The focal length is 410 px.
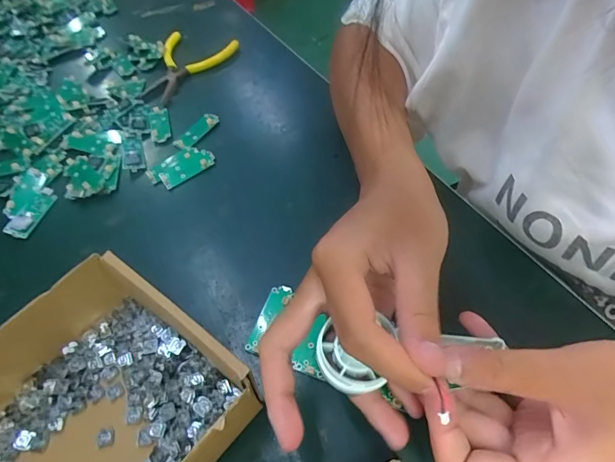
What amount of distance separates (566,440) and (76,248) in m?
0.35

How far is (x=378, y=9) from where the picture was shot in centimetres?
32.2

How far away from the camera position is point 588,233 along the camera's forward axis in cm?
23.5

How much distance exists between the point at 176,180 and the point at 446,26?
25.0 centimetres

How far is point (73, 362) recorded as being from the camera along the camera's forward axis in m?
0.28

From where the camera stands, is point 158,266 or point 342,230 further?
point 158,266

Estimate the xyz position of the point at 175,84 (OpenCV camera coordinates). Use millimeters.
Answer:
(-145, -161, 452)

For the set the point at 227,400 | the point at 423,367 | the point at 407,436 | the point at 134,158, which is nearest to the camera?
the point at 423,367

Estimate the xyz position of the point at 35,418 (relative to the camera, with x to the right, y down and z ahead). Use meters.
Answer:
(-0.171, 0.118, 0.259)

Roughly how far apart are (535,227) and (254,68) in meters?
0.34

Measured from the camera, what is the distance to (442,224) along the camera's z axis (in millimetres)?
205

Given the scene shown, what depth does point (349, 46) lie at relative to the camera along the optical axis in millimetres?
361

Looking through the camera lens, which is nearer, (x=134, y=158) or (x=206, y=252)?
(x=206, y=252)

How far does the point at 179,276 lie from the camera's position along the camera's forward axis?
316 mm

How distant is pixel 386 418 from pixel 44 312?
0.706 ft

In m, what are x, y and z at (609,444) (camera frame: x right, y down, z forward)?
(0.115, 0.082, 0.155)

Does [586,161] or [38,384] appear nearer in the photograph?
[586,161]

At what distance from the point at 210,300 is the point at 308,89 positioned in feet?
0.88

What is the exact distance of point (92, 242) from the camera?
341 mm

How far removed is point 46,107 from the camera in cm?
43.0

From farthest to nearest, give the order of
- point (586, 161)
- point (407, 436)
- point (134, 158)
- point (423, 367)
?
point (134, 158), point (586, 161), point (407, 436), point (423, 367)

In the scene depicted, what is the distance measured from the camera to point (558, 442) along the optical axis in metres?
0.16

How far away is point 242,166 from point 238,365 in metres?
0.22
